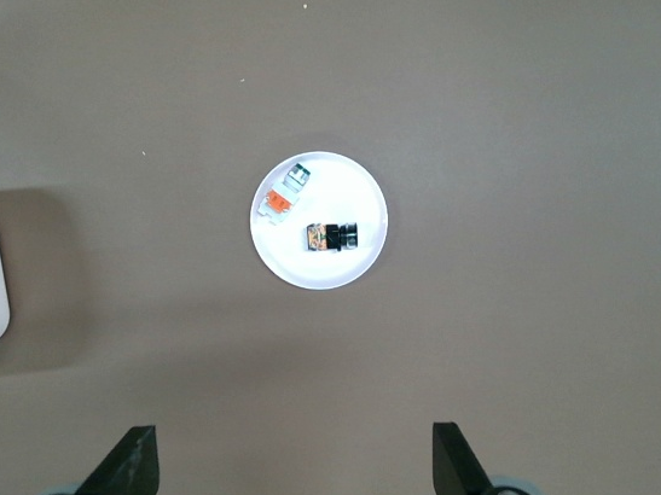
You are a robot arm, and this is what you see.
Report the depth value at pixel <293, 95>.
24.9 in
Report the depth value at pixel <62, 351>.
25.7 in
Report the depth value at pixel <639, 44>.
24.8 in
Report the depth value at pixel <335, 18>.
24.7 in
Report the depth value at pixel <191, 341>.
25.7 in
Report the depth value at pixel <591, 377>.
25.9 in
